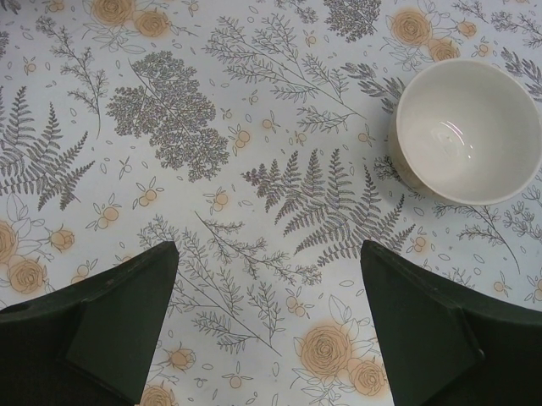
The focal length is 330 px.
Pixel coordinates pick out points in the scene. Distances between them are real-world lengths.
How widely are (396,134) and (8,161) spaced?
1.050 feet

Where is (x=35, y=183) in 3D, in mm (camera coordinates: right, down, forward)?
(-200, -19, 280)

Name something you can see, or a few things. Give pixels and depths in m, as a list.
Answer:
- upright cream bowl (466, 130): 0.285 m

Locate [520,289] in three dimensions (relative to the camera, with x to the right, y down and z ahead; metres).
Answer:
(0.217, 0.072, 0.287)

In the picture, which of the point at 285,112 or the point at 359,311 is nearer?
the point at 359,311

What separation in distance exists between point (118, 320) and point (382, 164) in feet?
0.859

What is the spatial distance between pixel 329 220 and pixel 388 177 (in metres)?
0.068

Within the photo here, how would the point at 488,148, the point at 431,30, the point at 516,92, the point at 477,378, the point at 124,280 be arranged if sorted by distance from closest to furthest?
the point at 477,378 < the point at 124,280 < the point at 516,92 < the point at 488,148 < the point at 431,30

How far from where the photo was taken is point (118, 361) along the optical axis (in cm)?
9.3

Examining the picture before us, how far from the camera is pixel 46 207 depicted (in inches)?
10.91

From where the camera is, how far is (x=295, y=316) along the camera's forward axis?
10.77 inches

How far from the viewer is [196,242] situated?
0.915ft

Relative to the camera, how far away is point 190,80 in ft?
0.992

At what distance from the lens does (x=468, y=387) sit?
0.069m

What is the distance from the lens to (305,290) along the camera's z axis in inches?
10.92

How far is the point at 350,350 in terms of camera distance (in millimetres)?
271

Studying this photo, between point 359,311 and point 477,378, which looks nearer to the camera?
point 477,378

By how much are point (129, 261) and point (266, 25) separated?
28.1 cm
